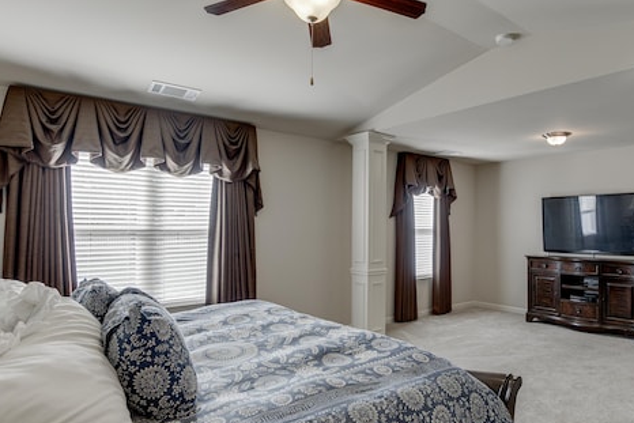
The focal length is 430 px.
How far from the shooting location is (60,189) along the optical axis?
3461mm

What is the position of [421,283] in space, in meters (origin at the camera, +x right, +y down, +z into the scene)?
(1.50, 1.04, 6.00)

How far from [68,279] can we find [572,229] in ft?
18.6

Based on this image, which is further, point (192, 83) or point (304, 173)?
point (304, 173)

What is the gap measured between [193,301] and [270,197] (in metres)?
1.29

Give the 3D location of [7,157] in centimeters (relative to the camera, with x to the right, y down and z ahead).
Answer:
(-222, -39, 327)

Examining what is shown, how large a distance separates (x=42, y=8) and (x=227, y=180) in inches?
78.7

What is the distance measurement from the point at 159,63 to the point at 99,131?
2.76 ft

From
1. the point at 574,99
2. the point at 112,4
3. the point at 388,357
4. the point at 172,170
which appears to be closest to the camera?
the point at 388,357

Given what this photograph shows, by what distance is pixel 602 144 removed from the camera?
5.01 meters

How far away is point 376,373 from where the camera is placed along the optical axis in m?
1.68

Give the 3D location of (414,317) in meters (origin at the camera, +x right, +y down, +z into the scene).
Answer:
(1.32, 1.43, 5.63)

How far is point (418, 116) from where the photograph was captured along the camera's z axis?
4022 mm

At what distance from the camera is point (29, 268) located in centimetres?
330

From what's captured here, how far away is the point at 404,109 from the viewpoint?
164 inches

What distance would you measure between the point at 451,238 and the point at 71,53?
17.3 feet

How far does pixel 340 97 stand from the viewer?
394 centimetres

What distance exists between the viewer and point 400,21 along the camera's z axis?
9.53 feet

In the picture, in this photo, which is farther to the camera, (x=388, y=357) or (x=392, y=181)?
(x=392, y=181)

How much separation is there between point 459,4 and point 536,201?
417 cm

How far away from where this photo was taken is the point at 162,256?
406cm

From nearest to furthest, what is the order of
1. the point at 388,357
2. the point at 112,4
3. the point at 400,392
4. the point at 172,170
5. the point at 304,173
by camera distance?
the point at 400,392
the point at 388,357
the point at 112,4
the point at 172,170
the point at 304,173

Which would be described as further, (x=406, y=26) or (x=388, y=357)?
(x=406, y=26)
